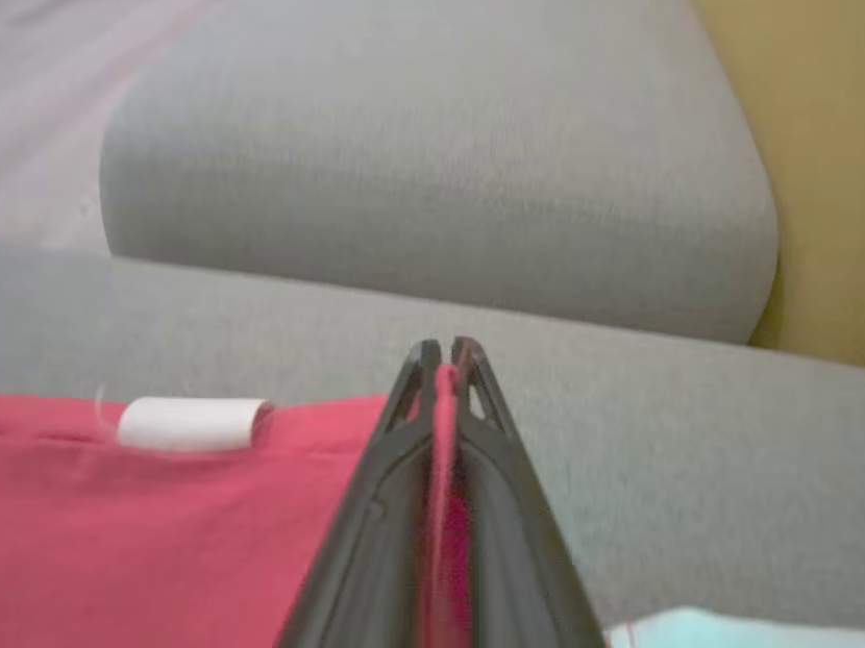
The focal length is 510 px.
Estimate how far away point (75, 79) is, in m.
1.096
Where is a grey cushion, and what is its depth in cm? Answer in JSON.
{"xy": [441, 128], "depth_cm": 37.6}
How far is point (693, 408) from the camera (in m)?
0.216
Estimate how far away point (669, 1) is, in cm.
61.2
